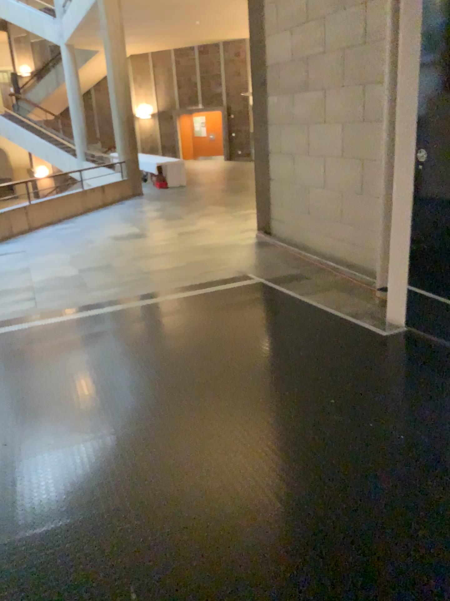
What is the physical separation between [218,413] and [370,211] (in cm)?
266

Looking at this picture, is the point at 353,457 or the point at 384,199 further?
the point at 384,199

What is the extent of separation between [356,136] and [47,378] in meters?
3.36

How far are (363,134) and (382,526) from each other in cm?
351

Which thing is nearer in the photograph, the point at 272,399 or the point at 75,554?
the point at 75,554

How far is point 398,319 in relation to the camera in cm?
403

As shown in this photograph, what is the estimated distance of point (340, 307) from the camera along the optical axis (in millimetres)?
4551

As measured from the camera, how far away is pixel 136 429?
9.28 ft

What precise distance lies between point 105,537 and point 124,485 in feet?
1.07

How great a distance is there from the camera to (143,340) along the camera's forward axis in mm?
4145

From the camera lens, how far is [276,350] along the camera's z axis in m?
3.74

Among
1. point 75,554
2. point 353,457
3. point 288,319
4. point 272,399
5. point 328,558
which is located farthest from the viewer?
point 288,319

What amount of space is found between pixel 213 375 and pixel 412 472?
1476 mm

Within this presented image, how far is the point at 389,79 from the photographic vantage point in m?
3.89

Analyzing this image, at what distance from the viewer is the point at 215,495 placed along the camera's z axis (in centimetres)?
223

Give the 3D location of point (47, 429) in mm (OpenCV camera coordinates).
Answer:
(-1029, 788, 2926)

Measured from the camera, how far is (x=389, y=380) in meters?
3.12

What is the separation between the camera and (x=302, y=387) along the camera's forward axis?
3148mm

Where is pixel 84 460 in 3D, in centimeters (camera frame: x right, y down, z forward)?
(-72, 85, 258)

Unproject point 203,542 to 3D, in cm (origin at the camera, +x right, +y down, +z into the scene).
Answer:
(-8, 97, 196)

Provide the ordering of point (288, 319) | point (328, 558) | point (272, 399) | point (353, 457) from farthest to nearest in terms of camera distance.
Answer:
point (288, 319) → point (272, 399) → point (353, 457) → point (328, 558)

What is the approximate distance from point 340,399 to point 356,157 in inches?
102
